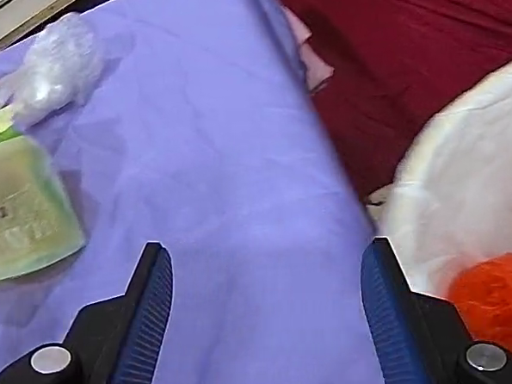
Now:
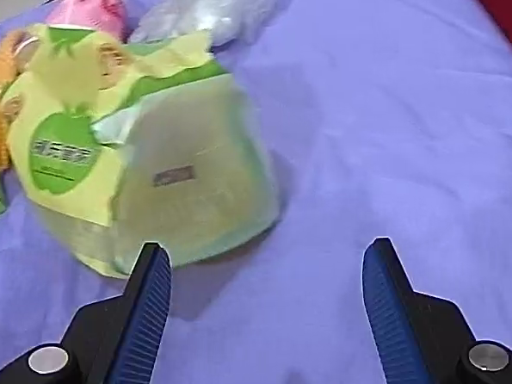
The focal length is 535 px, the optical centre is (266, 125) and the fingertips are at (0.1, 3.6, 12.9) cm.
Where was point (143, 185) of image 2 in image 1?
out of view
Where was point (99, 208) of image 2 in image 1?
out of view
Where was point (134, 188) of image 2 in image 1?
out of view
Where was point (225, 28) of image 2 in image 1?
[58, 94]
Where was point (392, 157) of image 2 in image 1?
[184, 186]
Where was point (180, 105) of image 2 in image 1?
out of view
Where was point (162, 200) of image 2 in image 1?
out of view
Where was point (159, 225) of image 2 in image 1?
out of view
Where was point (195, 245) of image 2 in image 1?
[10, 267]
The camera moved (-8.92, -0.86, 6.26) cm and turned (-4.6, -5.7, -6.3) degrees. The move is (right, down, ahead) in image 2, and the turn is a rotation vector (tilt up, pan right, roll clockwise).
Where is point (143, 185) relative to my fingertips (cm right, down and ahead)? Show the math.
Match in image 1: out of view, so can't triangulate
Depth by eye ≈ 20.6 cm
Right of the camera = (x - centre x) · depth / focal length = (143 - 266) · 20.6 / 535 = -4.7 cm
Down from the camera = (y - centre y) · depth / focal length = (185 - 125) · 20.6 / 535 = 2.3 cm
From the fingertips = (right, down, depth) - fingertips = (-4.7, 2.3, 20.6) - (0.1, 3.6, 12.9) = (-4.8, -1.3, 7.7) cm
If I closed now, would that point be between the fingertips? no
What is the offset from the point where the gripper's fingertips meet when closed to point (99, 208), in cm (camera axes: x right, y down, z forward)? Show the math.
Match in image 1: out of view, so can't triangulate
Depth by eye ≈ 22.2 cm
Right of the camera ≈ -7.2 cm
Down from the camera ≈ 3.6 cm
From the fingertips = (right, down, depth) - fingertips = (-7.2, 3.6, 22.2) - (0.1, 3.6, 12.9) = (-7.3, 0.0, 9.3) cm
If I closed now, would that point be between the fingertips? no
